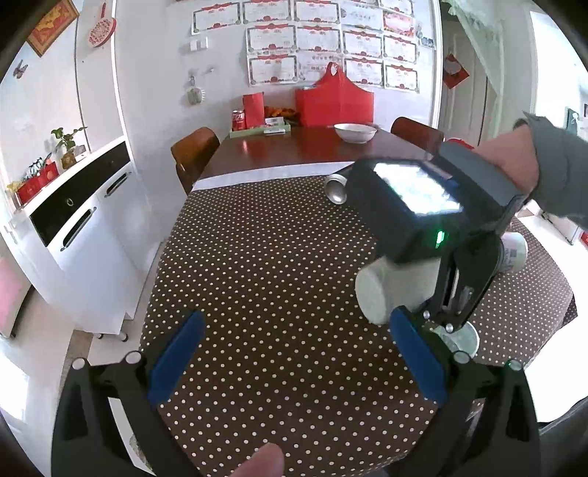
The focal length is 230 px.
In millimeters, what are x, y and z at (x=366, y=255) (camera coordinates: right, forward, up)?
(100, 319, -16)

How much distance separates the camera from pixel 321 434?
147 millimetres

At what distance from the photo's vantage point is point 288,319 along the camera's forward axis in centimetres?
24.7

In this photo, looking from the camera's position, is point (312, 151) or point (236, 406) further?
point (312, 151)

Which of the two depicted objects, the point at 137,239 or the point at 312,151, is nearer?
the point at 312,151

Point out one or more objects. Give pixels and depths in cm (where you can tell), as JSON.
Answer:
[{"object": "white bowl", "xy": [355, 132], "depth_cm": 75.4}, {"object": "green-rimmed lid", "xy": [459, 338], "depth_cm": 16.8}, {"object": "cup", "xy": [390, 290]}]

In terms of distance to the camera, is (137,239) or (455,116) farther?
(455,116)

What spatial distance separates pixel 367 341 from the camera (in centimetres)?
22.0

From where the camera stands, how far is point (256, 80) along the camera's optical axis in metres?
1.037

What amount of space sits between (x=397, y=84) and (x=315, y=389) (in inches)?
64.98

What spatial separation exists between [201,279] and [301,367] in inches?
7.17

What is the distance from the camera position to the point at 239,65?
3.143ft

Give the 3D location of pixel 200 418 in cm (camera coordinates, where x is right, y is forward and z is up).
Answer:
(-9.3, 15.5, -16.7)

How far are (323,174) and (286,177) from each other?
92 millimetres

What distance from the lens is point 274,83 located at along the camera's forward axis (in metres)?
1.063

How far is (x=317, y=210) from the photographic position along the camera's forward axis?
419mm

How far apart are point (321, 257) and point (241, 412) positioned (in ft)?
0.741

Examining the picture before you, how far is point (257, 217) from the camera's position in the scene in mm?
408
